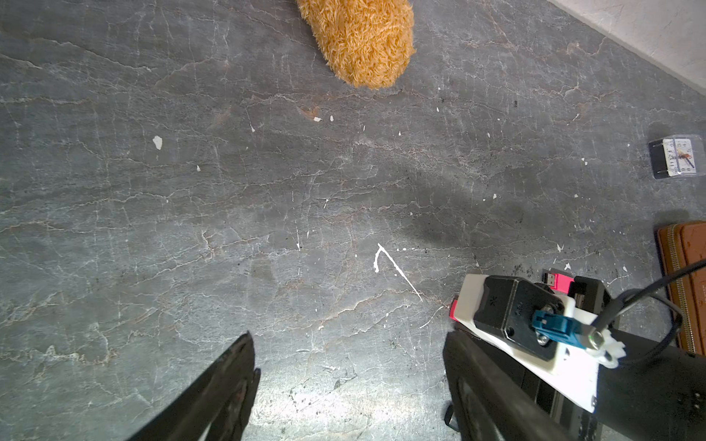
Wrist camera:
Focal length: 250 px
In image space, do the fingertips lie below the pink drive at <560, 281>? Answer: Yes
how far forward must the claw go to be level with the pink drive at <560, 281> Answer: About 16.0 cm
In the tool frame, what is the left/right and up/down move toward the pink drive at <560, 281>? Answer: 24.3 cm to the right, then 11.1 cm down
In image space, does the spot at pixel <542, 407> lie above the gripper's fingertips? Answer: No
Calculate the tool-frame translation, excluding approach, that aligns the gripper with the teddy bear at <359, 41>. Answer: 0.5 cm to the right, then 10.9 cm up
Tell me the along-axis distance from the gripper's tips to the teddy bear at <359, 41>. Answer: About 14.8 cm
